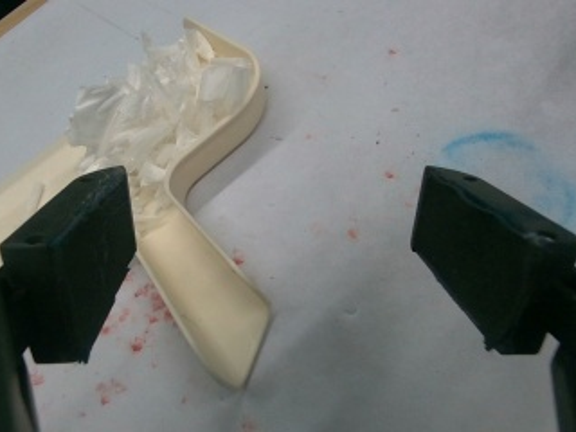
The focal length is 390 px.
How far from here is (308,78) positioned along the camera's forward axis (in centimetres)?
19.8

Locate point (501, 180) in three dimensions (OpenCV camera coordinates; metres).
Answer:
(0.076, -0.013, 0.147)

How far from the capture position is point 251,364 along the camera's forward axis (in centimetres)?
13.3

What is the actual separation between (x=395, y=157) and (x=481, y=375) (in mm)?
84

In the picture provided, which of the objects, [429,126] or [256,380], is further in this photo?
[429,126]

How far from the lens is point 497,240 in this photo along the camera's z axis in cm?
8.0

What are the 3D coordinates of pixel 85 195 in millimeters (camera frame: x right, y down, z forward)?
(-46, -5, 85)

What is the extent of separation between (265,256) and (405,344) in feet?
0.19

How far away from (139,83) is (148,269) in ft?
0.29

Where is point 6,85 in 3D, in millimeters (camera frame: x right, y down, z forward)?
(-213, -99, 276)

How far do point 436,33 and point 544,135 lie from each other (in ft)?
0.24

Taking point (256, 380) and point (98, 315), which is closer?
point (98, 315)

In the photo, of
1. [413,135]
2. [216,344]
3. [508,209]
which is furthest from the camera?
[413,135]

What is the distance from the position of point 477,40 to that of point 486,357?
0.14 m

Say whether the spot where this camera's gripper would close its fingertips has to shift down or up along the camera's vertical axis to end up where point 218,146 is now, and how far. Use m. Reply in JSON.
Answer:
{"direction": "up", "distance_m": 0.027}

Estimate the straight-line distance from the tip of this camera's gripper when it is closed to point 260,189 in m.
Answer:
0.06

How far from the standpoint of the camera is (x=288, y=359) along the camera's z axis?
13.1 centimetres

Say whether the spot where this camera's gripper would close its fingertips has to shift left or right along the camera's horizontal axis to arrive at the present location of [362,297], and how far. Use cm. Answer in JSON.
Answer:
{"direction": "right", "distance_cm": 3.0}

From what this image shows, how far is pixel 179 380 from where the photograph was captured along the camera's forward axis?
0.445 ft

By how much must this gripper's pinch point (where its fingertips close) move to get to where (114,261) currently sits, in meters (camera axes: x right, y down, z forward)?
(-0.037, 0.016, -0.017)

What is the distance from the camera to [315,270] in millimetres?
145

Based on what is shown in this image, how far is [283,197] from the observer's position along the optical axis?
0.542 feet

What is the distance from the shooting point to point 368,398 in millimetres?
121

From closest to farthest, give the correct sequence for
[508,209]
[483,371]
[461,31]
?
[508,209] < [483,371] < [461,31]

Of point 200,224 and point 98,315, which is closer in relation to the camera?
point 98,315

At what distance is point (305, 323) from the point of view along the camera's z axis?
13.6 centimetres
